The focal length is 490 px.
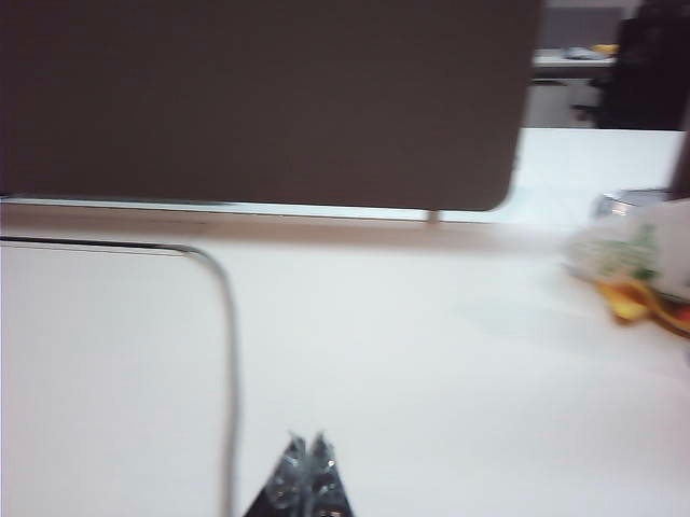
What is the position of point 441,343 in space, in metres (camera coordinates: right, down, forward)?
(0.079, 0.075, 0.429)

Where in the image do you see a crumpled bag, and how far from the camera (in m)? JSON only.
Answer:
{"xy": [636, 260], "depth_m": 0.457}

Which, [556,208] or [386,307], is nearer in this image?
[386,307]

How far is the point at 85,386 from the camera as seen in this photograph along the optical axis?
1.286 feet

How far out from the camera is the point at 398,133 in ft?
1.970

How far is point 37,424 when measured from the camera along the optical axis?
0.355m

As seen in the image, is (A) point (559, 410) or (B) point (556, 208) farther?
(B) point (556, 208)

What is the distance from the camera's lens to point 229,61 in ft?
1.900

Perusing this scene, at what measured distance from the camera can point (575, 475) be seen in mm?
302

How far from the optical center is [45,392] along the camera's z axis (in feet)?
1.268

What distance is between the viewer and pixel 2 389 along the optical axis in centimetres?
39.1

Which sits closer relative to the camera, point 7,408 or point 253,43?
point 7,408

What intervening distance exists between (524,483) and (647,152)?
2.918 ft

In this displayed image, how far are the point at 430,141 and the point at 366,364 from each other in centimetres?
31.5

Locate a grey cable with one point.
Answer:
(234, 357)

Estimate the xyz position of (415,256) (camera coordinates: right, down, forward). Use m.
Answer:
(0.077, 0.000, 0.587)

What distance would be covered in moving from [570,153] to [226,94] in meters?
0.695

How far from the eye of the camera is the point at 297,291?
519 mm

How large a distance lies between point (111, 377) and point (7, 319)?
0.175 meters
